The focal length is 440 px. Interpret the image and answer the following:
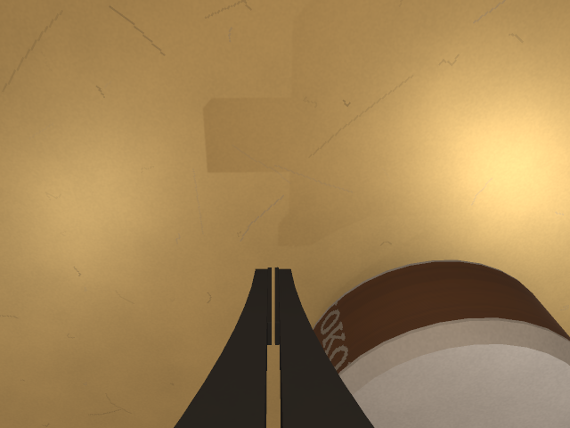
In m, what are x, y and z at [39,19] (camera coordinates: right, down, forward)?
(-0.057, -0.045, 0.102)

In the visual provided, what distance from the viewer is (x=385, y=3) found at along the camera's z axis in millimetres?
103

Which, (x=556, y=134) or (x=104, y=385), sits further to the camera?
(x=104, y=385)

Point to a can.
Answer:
[449, 349]

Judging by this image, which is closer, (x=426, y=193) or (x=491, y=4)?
(x=491, y=4)

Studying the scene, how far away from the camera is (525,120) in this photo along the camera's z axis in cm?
11.8

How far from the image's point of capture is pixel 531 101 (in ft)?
0.379

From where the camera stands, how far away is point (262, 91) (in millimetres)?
112

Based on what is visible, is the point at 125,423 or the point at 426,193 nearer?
the point at 426,193

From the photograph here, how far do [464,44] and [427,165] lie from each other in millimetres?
32

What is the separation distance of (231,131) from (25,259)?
75mm

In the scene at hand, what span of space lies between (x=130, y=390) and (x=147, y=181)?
0.085 m

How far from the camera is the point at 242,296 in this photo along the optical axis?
0.142 metres

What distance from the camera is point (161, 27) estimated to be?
0.104m

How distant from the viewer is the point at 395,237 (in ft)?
0.439

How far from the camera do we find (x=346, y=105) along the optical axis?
114 millimetres

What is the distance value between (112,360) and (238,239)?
0.067 metres

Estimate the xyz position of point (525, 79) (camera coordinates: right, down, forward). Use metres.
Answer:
(0.062, -0.035, 0.113)
